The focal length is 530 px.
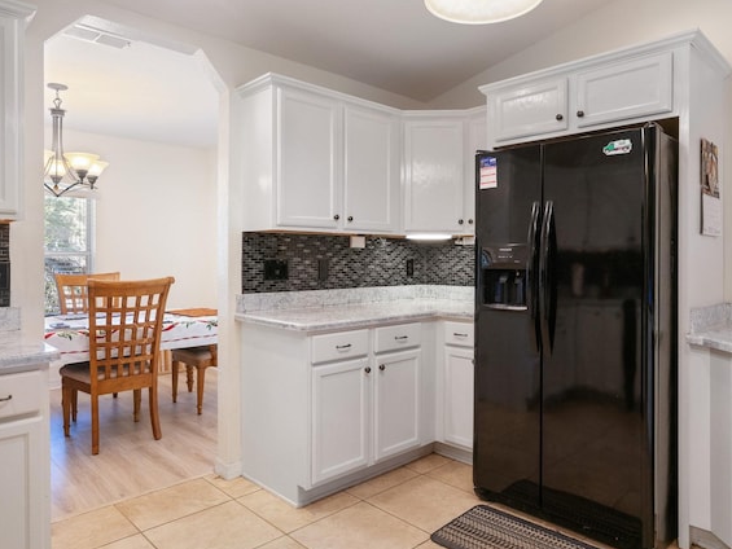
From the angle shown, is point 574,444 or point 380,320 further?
point 380,320

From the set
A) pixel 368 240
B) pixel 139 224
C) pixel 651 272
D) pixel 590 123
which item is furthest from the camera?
pixel 139 224

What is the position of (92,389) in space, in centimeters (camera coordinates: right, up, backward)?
(-173, -72, -333)

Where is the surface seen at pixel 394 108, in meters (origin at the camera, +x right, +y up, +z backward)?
(0.20, 1.15, -3.63)

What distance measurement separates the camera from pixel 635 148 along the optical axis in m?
2.11

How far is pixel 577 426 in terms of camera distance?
90.2 inches

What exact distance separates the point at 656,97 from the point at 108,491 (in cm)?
326

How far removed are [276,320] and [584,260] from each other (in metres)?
1.47

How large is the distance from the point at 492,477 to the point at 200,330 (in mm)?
2278

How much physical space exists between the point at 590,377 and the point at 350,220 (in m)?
1.55

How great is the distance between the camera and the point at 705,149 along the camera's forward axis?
2.33 m

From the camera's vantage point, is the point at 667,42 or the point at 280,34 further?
the point at 280,34

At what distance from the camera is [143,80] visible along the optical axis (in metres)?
3.83

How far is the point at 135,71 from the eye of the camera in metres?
3.65

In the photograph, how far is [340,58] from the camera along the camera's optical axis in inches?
129

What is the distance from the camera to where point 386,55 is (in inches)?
130

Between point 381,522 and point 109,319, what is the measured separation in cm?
211

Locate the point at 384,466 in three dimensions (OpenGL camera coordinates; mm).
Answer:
(103, -1090, -2978)

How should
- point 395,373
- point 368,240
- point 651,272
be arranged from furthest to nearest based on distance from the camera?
1. point 368,240
2. point 395,373
3. point 651,272

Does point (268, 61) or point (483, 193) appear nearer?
point (483, 193)

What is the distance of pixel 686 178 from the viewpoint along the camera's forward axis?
2.23 m

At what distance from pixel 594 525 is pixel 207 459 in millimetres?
2161

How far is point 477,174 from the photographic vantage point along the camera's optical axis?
8.54ft
